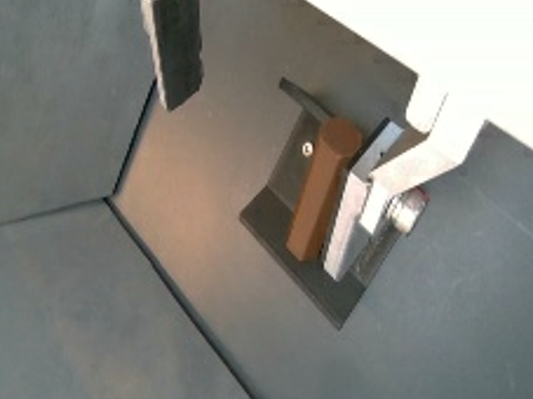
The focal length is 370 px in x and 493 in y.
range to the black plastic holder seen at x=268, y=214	35.0 centimetres
